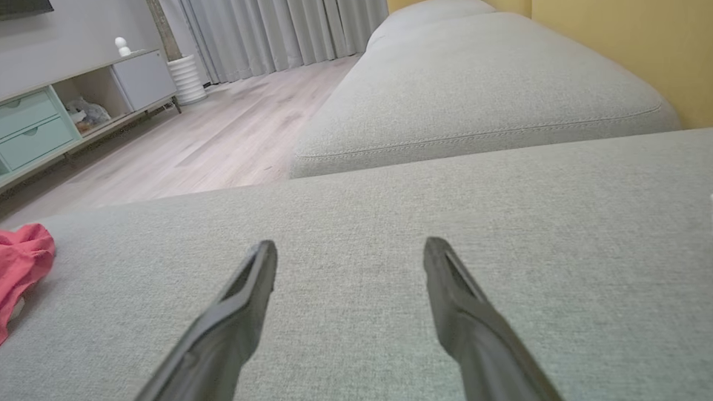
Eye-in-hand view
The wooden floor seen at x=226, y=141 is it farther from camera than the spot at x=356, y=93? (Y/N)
Y

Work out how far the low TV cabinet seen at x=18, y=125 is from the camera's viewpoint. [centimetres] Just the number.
174

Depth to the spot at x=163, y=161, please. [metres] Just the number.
1.85

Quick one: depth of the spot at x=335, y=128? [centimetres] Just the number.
58

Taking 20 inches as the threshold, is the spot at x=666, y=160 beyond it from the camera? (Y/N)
N

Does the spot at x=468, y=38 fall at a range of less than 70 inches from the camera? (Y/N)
Y

